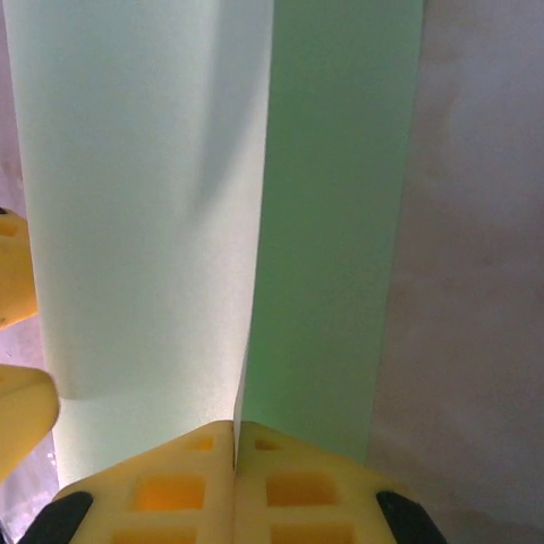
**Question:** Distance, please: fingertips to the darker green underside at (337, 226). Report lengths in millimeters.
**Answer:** 50 mm.

